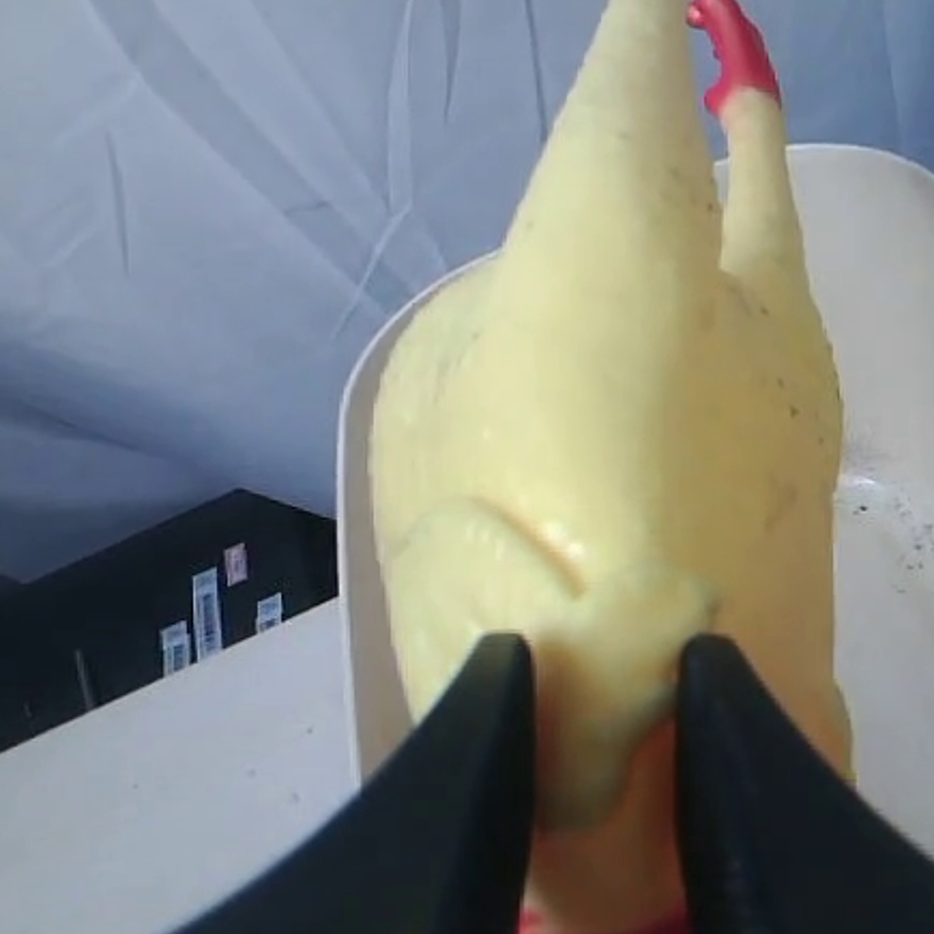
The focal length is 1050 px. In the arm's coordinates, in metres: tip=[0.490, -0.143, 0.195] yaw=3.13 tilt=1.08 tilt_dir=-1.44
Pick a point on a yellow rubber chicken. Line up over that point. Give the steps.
Yellow rubber chicken: pixel (623, 454)
Going straight down, the gripper lands at: (613, 711)
Offset right in the picture ~ 0.007 m
Offset up in the picture ~ 0.017 m
Picture right, in the arm's axes = (cos(yaw), sin(yaw)) = (cos(3.13), sin(3.13)) = (-1.000, 0.012)
Picture up, in the arm's axes = (-sin(yaw), cos(yaw)) = (-0.012, -1.000)
Move = offset right * picture right + offset up * picture up = 0.007 * (-1.000, 0.012) + 0.017 * (-0.012, -1.000) = (-0.007, -0.017) m
Goal = tip + move = (0.490, -0.143) + (-0.007, -0.017) = (0.483, -0.160) m
Distance to move = sqrt((-0.007)**2 + (-0.017)**2) = 0.018 m
Lined up to begin with (within 0.02 m)? 0.018 < 0.02, so yes
